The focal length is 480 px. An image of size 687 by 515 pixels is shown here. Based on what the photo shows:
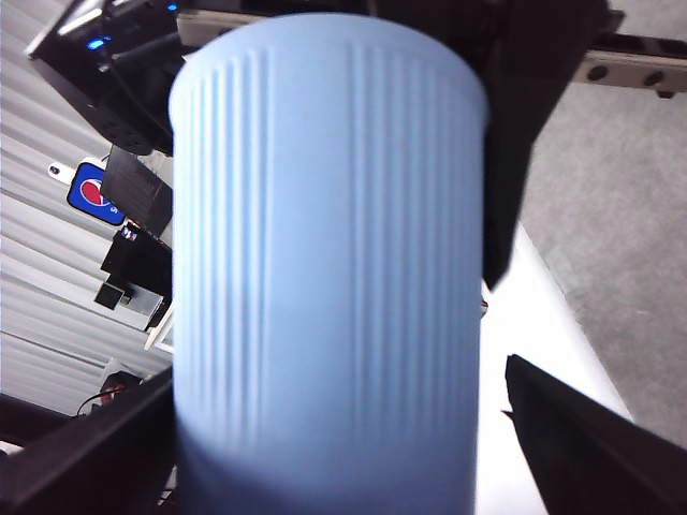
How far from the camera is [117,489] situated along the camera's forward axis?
88 millimetres

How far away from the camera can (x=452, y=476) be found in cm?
9.0

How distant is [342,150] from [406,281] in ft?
0.080

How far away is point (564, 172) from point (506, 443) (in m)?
0.256

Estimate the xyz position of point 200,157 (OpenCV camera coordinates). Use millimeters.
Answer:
(-27, -17, 86)

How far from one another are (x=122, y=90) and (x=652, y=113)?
403 mm

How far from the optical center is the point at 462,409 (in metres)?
0.092

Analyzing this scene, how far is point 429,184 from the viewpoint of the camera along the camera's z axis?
0.282 ft

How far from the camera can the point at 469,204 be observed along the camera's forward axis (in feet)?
0.308

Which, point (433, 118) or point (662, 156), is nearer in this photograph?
point (433, 118)

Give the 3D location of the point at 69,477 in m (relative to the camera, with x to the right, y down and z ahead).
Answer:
(-0.044, 0.034, 0.075)

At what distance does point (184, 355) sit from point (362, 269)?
0.037 m

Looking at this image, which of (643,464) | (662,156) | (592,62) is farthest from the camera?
(662,156)

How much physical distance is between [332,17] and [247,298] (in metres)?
0.049

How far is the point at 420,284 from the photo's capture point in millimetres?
84

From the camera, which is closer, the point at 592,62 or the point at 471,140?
the point at 471,140

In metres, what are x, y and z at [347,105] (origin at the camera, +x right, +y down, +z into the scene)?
(-0.001, -0.025, 0.080)

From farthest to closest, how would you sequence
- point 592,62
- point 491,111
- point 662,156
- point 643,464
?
point 662,156, point 592,62, point 491,111, point 643,464

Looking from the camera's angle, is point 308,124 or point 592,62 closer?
point 308,124

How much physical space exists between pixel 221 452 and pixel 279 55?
0.067 m

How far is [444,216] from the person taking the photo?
0.088 meters

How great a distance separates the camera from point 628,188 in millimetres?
393

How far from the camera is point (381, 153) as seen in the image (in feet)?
0.268
